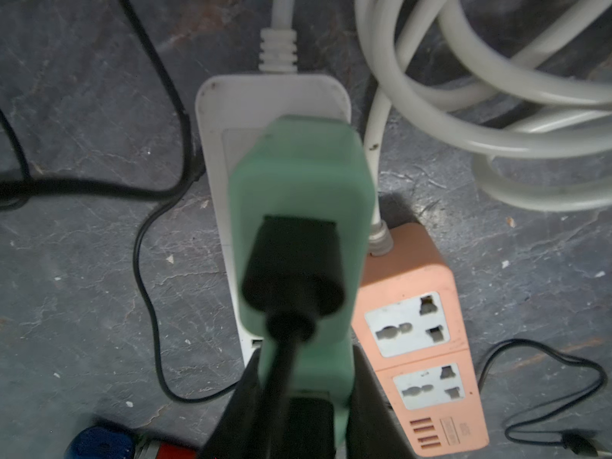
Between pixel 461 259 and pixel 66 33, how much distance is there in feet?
0.652

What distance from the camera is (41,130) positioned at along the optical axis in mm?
112

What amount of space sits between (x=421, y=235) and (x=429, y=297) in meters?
0.026

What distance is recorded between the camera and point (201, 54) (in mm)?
96

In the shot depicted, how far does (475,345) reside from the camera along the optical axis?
171mm

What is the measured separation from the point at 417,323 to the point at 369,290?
30 millimetres

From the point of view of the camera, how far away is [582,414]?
0.206 meters

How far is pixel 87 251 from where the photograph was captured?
0.474ft

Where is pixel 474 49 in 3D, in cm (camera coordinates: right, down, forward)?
(5.5, -5.4, 8.2)

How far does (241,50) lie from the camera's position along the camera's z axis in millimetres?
96

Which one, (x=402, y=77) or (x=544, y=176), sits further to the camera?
(x=544, y=176)

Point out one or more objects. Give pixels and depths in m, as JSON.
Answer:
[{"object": "mint green adapter", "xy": [307, 373], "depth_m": 0.068}, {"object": "white power strip", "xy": [272, 95], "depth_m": 0.075}]

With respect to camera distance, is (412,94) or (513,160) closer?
(412,94)

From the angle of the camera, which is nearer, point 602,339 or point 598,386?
point 602,339

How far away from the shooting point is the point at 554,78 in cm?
7.6

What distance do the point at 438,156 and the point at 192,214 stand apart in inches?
4.73

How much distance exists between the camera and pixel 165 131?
0.364 feet

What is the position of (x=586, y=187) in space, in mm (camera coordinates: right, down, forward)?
(81, -11, 74)
